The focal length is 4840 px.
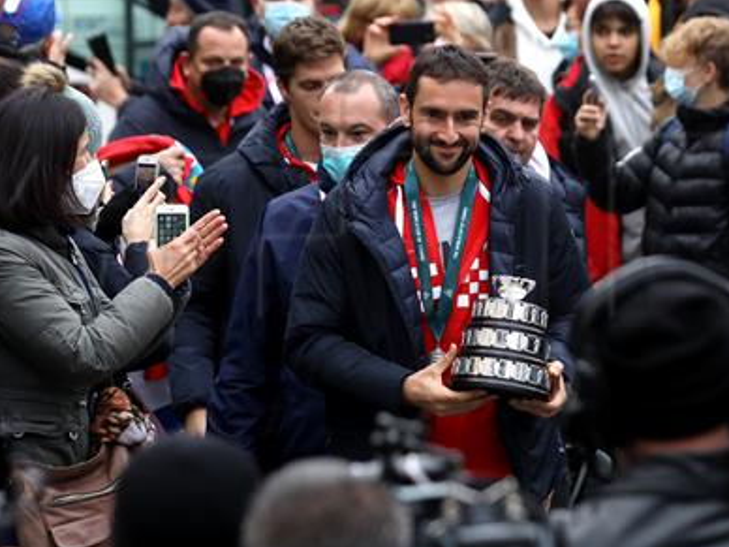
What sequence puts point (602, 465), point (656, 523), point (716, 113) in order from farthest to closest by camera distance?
point (716, 113) > point (602, 465) > point (656, 523)

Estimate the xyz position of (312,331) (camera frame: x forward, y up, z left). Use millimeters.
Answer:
(11873, -143, 127)

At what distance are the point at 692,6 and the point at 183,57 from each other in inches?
151

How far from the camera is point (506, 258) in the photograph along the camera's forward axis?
38.8 feet

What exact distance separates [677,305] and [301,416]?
469 cm

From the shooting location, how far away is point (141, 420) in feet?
40.9

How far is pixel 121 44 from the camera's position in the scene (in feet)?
86.8

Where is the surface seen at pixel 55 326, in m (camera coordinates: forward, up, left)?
(11.64, -0.13, 0.74)

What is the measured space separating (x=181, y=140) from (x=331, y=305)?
4406 mm

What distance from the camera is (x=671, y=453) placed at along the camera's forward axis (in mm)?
7638

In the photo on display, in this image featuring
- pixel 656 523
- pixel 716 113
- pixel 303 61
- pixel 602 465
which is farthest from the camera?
pixel 716 113

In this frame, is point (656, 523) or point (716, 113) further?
point (716, 113)

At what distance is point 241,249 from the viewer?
13.6 m

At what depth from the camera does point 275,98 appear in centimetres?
1754

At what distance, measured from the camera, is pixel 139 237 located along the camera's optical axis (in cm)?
1309

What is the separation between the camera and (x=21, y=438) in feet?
38.8

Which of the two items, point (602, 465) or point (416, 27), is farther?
point (416, 27)

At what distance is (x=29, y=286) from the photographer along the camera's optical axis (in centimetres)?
1167

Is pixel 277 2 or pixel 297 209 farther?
pixel 277 2

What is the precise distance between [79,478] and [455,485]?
466 centimetres

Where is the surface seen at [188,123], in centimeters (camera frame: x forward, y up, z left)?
(1628, 51, 59)

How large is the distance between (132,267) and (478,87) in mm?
2031

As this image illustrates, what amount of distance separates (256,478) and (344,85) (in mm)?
5601
